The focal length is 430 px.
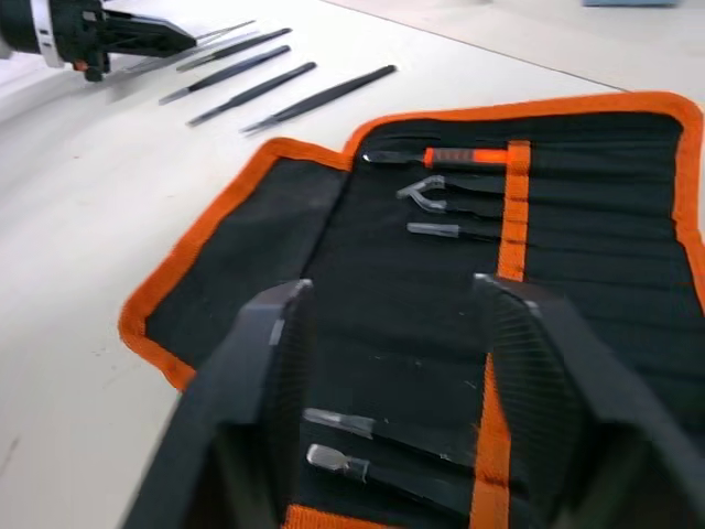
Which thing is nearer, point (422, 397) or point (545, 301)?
point (545, 301)

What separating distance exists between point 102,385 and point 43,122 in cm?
30.0

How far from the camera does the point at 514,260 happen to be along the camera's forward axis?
17.6 centimetres

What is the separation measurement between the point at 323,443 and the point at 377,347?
0.040 metres

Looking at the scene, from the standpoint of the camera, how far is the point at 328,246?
20.6 centimetres

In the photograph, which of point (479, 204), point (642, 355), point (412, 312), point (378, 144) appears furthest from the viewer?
point (378, 144)

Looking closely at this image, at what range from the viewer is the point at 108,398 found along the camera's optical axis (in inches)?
6.61

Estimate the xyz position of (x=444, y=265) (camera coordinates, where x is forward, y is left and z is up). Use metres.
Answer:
(0.186, -0.041, -0.001)

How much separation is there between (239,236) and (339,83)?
16.5cm

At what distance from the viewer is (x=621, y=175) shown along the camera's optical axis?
19.3 cm

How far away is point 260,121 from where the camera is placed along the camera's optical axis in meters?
0.299

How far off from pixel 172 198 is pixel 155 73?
210 mm

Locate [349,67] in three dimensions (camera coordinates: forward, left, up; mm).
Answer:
(332, 0, 150)

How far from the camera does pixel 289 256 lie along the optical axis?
7.99 inches

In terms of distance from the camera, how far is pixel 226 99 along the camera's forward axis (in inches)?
13.08

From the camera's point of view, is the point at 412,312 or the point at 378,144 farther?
the point at 378,144

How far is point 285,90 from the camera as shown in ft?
1.064

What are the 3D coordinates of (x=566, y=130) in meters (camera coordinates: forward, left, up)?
(0.215, -0.109, 0.066)

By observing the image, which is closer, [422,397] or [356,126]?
[422,397]

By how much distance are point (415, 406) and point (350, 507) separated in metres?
0.038

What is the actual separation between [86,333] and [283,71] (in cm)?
24.9

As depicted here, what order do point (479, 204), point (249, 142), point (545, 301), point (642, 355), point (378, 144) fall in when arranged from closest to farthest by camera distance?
1. point (545, 301)
2. point (642, 355)
3. point (479, 204)
4. point (378, 144)
5. point (249, 142)

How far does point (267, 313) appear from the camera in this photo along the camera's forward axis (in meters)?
0.076
